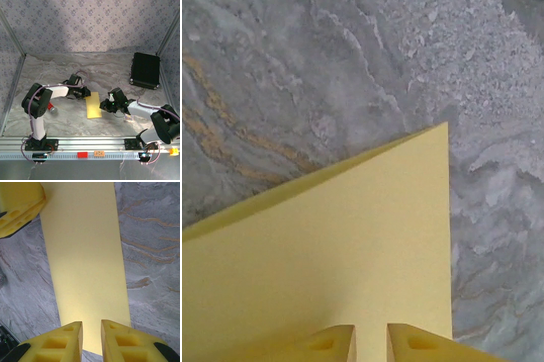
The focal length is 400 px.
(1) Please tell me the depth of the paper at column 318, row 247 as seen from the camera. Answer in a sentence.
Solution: The depth is 99 millimeters.
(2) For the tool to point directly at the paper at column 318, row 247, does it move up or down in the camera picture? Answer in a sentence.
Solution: I'd say up.
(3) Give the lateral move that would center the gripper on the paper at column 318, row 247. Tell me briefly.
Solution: Something like 13 millimeters to the left.
